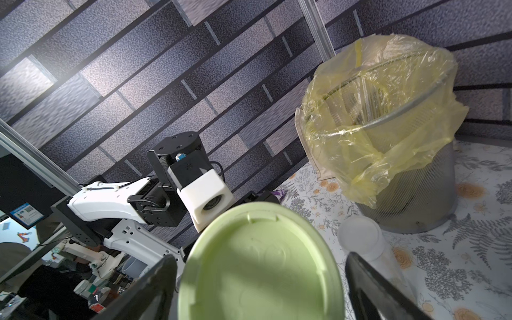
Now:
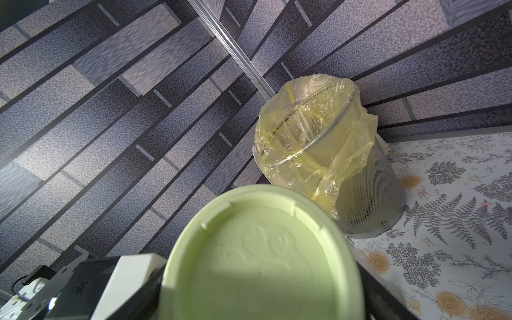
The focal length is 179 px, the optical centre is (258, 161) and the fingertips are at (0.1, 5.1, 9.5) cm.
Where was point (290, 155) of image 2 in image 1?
[343, 129]
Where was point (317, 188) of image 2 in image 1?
[363, 172]
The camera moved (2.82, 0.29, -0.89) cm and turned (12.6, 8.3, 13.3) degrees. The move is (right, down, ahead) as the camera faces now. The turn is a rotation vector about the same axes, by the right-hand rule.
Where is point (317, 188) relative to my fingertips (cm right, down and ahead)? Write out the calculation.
In image 1: (363, 172)
Lens distortion: small
Corrected for the turn = (363, 172) rotated by (-12.6, -8.3, -13.3) degrees = (337, 189)
Parallax in x = 337 - 317 = 20 px
Pixels from centre = 337 - 258 = 79 px
Depth = (focal length * move right - pixels from centre * move ahead) / parallax = (179 * 2.82 - 79 * (-0.89)) / 20 = (504.78 - (-70.31)) / 20 = 575.09 / 20 = 28.8 cm
Right of the camera: about 9.5 cm
Down from the camera: about 4.0 cm
From the fingertips = (right, down, depth) - fingertips = (9.5, 4.0, 28.8) - (0.1, 5.1, 9.5) = (9.4, -1.1, 19.3) cm
Would closing now pinch that exact spot? no
